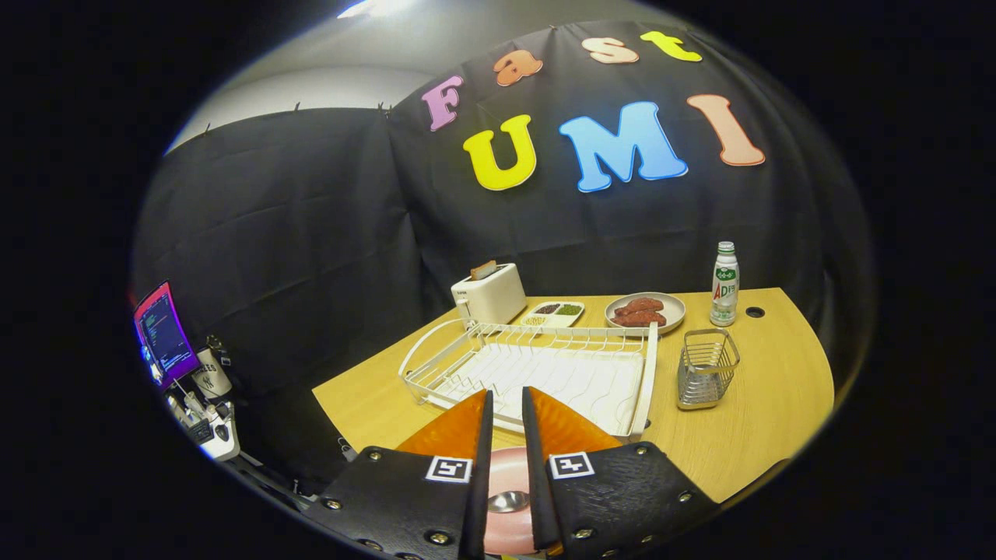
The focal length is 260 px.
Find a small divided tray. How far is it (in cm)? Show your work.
Position in the image: (554, 313)
Endpoints: (524, 314), (582, 314)
Size in pixels = 582 - 524 = 58 px
Physical size ≈ 16.8 cm
Depth = focal length · physical size / size in pixels = 260 · 16.8 / 58 = 75.3 cm
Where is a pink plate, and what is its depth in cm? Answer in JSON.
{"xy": [506, 470], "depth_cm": 22.7}
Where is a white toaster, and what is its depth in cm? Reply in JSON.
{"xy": [489, 293], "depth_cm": 67.8}
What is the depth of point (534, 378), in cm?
43.6
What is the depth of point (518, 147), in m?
0.788
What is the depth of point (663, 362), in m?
0.373
